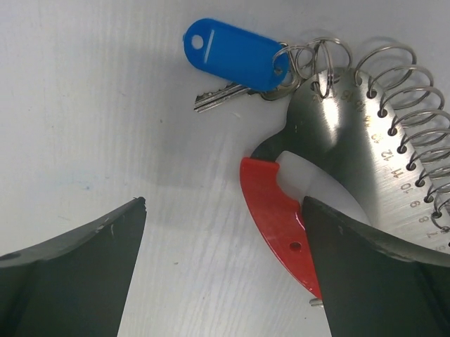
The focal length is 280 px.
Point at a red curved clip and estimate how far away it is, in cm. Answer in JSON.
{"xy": [275, 212], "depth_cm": 15.1}
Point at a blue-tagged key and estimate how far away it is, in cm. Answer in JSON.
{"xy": [235, 54], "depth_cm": 12.4}
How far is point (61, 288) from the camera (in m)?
0.074
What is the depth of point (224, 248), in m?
0.177
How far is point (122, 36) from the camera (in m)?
0.132
